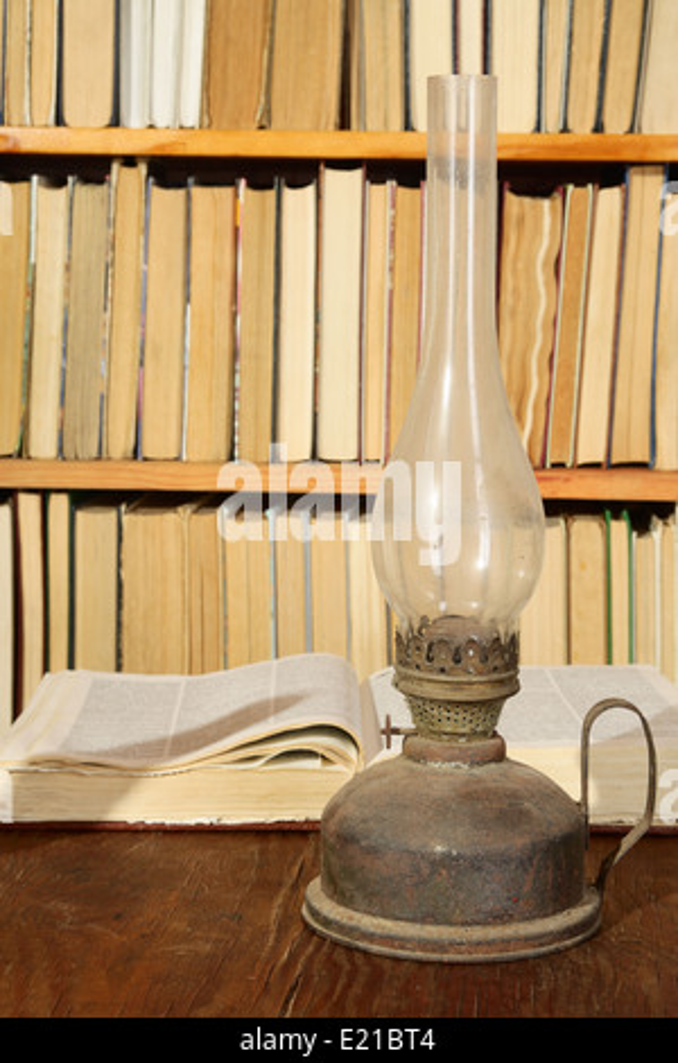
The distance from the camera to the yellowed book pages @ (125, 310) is 157 cm.
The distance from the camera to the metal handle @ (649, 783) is 108 cm.
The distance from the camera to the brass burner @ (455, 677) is 103 cm.
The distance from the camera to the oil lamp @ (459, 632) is 105 cm.
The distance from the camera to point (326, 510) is 159 cm.
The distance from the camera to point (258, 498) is 160 cm.
